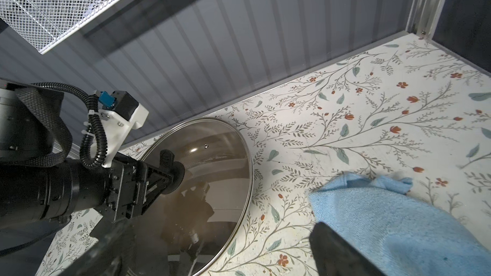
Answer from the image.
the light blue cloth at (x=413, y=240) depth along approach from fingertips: 67 mm
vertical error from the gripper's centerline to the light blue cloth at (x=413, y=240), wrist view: down 105 mm
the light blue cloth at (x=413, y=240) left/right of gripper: right
